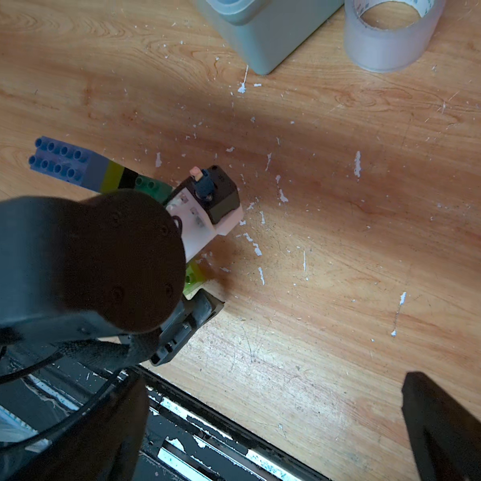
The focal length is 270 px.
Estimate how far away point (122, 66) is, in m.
0.40
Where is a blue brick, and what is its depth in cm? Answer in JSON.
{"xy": [59, 159], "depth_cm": 24.4}
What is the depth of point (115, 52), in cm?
40.3
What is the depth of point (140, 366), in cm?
33.3
